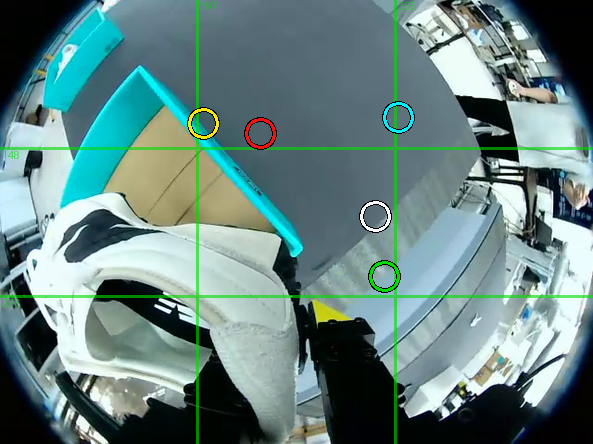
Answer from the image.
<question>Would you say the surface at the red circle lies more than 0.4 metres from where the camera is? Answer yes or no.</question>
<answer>no</answer>
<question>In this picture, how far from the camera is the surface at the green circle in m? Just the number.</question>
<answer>0.430</answer>
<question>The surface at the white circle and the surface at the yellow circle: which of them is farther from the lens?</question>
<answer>surface at the white circle</answer>
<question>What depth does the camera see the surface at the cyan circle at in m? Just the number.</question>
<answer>0.347</answer>
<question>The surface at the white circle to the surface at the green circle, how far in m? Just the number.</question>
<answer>0.153</answer>
